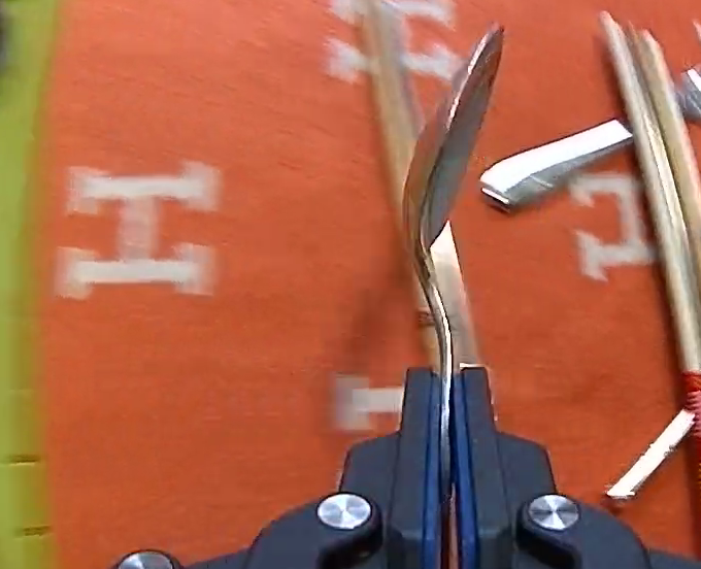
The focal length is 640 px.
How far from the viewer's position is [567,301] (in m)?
0.21

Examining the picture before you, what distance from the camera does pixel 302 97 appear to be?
216 millimetres

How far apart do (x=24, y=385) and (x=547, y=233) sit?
0.18 metres

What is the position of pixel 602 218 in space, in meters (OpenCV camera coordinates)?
(0.091, -0.023, 0.217)

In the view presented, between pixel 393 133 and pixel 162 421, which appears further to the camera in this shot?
pixel 393 133

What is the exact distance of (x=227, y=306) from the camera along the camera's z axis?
19.3 centimetres

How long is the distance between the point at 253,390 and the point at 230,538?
0.148 feet

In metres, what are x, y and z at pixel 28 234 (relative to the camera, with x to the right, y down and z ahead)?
(-0.106, -0.014, 0.189)

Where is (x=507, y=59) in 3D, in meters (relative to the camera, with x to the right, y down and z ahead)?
(0.060, -0.088, 0.232)

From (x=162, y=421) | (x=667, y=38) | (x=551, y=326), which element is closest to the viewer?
(x=162, y=421)

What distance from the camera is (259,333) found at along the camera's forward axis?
192 mm

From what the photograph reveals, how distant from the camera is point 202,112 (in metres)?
0.21

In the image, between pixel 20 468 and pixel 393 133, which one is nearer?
pixel 20 468

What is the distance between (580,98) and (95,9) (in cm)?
19.5

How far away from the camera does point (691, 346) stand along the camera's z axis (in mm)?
196

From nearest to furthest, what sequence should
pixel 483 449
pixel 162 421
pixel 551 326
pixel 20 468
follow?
pixel 483 449 → pixel 20 468 → pixel 162 421 → pixel 551 326

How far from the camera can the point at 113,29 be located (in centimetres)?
21.5

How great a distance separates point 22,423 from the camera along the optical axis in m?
0.17

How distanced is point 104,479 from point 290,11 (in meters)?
0.18

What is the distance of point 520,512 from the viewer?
0.08 metres

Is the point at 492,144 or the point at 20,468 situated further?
the point at 492,144

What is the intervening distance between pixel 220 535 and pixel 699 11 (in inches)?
12.06

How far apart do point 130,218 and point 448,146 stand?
0.12 metres
